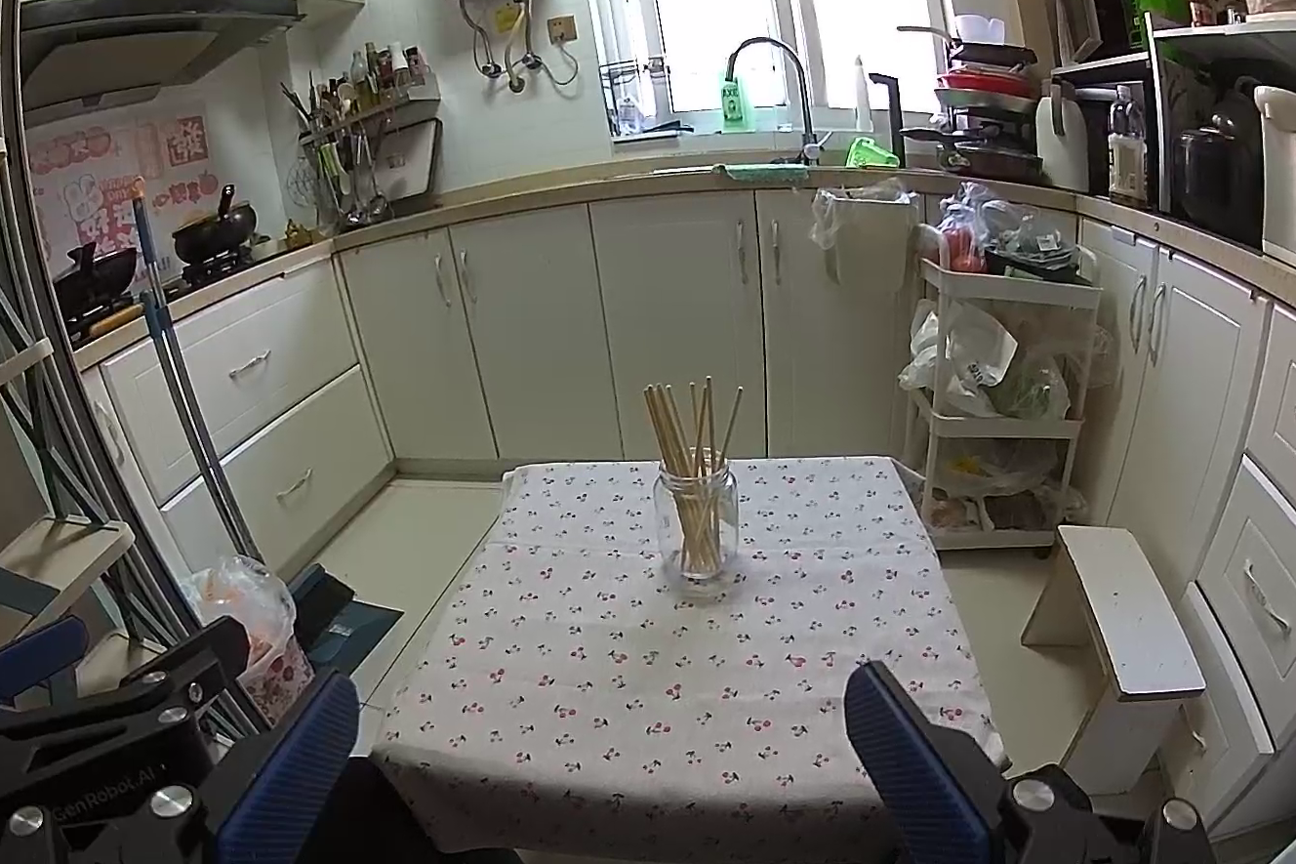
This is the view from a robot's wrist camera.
Question: Suppose the image is cut in two down the middle and only the right piece is saved. Is the part of the plastic bag at (243, 591) in the saved piece?
Answer: no

Question: Suppose the image is cut down the middle and the two halves trade places. Would the part of the white rack at (952, 286) then sit in the left-hand half?
Answer: yes

